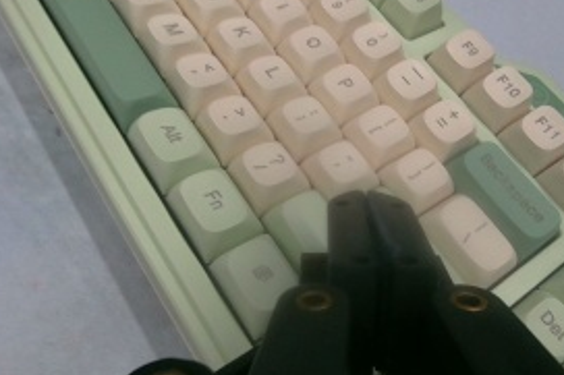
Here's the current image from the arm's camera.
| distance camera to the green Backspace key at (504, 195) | 5 in |
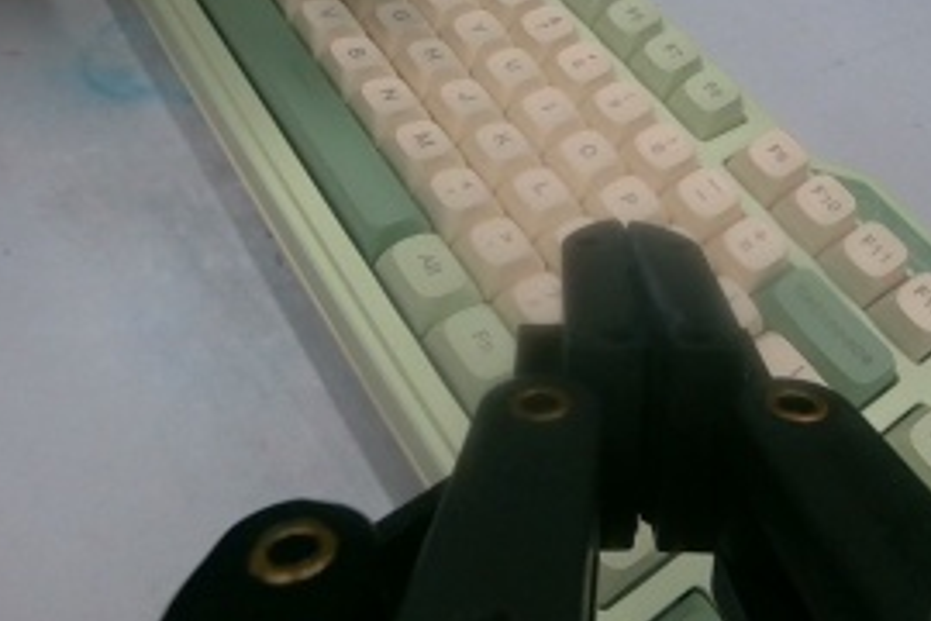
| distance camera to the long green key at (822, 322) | 7 in |
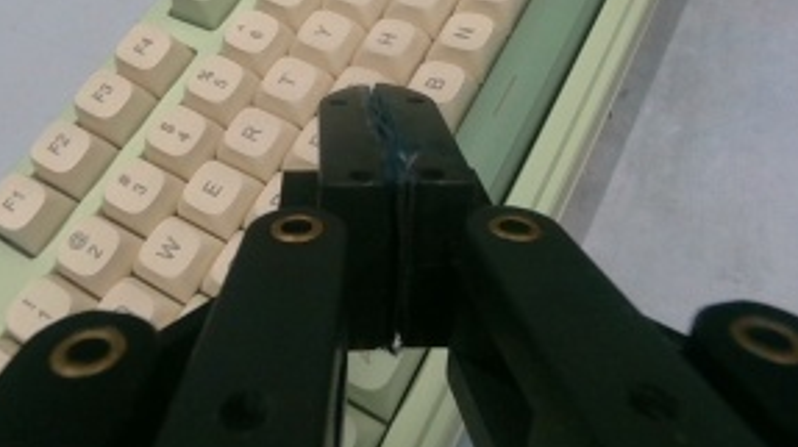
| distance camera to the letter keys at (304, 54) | 7 in |
